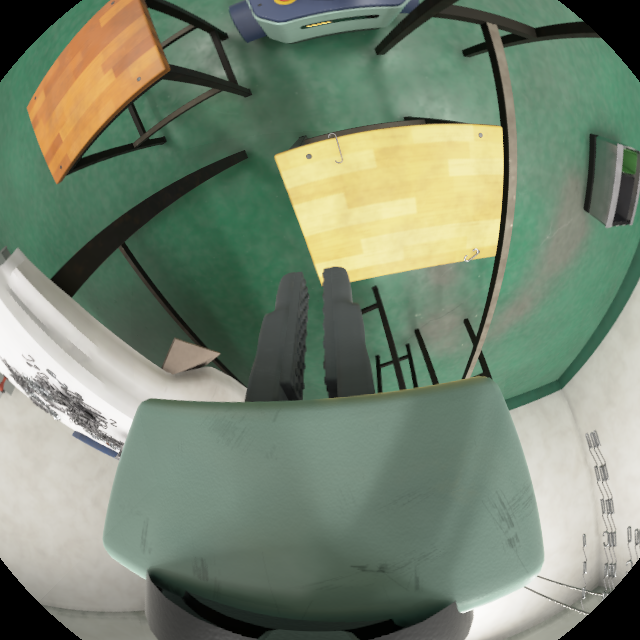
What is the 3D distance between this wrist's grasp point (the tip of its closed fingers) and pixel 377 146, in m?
0.24

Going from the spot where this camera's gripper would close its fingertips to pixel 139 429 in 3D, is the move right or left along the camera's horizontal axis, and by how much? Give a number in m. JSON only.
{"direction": "left", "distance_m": 0.040}

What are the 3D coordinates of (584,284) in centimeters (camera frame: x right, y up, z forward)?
(172.6, 23.2, 86.4)

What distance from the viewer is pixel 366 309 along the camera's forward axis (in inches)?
37.46

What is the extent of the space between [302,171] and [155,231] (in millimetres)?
825

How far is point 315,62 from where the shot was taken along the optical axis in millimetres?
391

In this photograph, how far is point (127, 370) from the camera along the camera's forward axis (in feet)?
0.57

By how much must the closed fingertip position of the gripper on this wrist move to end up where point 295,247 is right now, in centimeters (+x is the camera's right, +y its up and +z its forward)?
(-8.8, 23.4, 72.5)

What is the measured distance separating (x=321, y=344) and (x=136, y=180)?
3.791ft

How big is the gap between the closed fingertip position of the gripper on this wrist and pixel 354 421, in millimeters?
105

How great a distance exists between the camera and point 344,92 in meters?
0.46

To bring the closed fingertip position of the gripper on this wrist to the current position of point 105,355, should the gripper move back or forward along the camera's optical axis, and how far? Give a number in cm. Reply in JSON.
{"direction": "forward", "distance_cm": 2.2}

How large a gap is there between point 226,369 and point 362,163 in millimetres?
1273

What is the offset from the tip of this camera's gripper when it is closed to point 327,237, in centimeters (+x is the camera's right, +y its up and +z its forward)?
(1.3, 9.4, 22.2)

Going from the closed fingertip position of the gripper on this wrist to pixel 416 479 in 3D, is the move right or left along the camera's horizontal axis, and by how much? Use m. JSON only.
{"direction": "right", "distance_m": 0.017}

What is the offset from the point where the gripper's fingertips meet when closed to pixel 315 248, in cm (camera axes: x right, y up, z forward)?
(-0.5, 8.0, 23.7)

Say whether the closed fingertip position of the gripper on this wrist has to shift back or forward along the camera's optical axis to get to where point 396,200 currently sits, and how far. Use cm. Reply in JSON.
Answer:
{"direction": "forward", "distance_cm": 17.4}

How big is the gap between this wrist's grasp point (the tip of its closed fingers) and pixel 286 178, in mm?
227

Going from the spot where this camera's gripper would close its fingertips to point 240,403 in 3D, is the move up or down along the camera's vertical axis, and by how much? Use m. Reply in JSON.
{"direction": "down", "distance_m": 0.050}

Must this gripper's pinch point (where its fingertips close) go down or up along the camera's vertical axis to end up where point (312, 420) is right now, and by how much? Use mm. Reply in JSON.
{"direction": "down", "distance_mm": 50}
